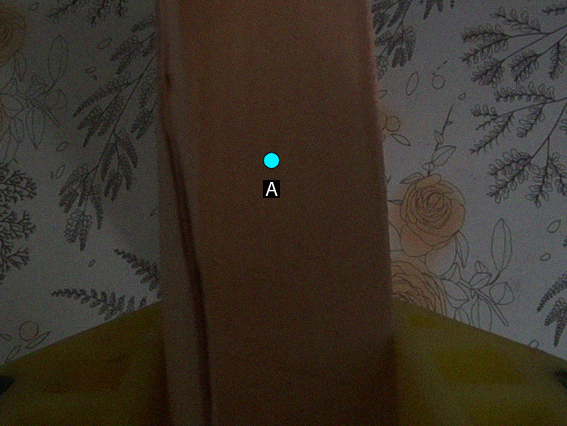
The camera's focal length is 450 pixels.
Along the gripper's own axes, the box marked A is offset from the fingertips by 2 millimetres left, 39 millimetres up and 1 millimetre back.
